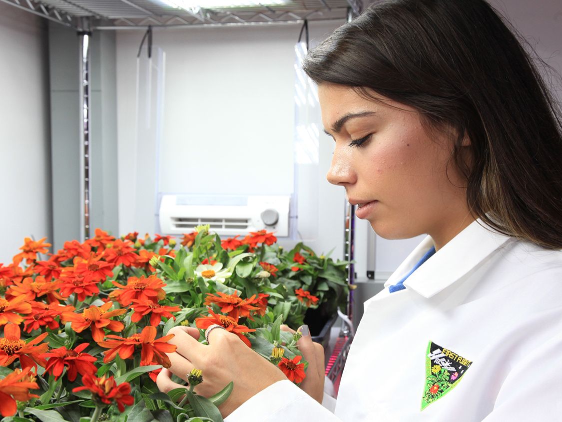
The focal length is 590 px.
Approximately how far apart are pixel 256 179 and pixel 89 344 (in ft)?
4.78

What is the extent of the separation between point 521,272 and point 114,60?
175 centimetres

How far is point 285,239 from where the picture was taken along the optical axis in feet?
6.22

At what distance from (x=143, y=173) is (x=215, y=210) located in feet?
0.97

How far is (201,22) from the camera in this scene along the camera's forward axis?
1932mm

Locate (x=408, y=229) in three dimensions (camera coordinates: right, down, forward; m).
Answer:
(0.15, 0.02, 0.73)

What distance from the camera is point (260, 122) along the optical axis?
204 centimetres

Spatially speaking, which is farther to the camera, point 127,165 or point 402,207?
point 127,165

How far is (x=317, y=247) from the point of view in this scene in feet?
6.69

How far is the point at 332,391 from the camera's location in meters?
1.03

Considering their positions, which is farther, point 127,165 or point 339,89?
point 127,165

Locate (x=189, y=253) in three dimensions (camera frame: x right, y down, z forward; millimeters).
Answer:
(-177, 82, 1140)

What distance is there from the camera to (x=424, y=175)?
0.70 metres

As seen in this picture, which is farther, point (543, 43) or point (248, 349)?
point (543, 43)

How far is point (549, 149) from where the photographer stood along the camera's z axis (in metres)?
0.73

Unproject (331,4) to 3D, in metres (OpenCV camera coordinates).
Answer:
(0.14, -0.58, 1.68)

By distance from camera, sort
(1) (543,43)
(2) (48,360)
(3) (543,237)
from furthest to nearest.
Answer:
(1) (543,43) → (3) (543,237) → (2) (48,360)

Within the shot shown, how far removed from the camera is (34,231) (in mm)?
2078

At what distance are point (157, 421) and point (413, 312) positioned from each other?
0.37 m

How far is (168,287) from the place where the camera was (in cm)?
89

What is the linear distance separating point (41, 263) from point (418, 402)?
682 mm

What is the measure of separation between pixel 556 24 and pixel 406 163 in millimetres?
1500

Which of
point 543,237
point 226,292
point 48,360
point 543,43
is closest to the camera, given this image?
point 48,360
